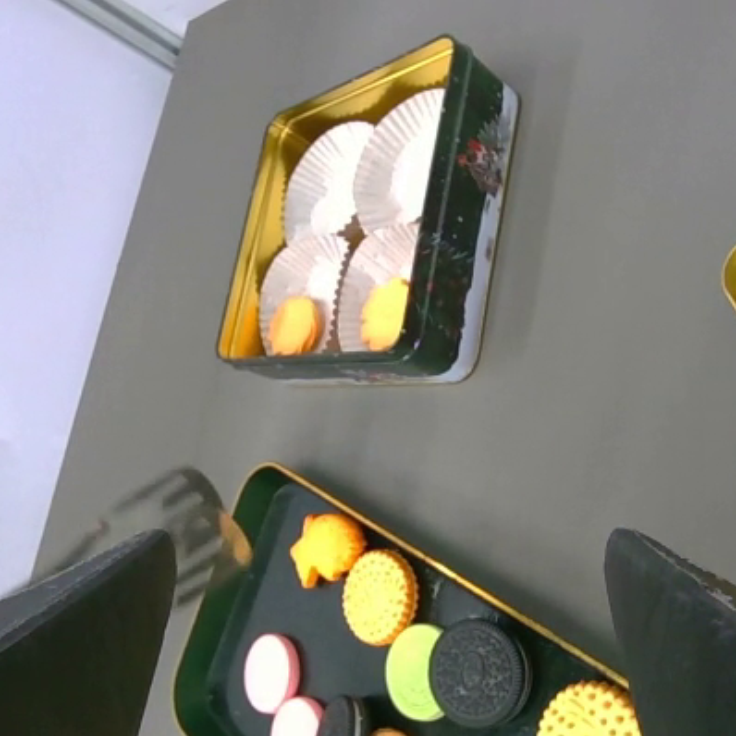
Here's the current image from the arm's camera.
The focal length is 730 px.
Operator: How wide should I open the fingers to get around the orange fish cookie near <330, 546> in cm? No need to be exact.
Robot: 4
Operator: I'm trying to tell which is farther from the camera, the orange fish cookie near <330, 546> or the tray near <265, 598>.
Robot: tray
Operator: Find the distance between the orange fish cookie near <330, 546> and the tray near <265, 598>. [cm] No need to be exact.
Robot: 9
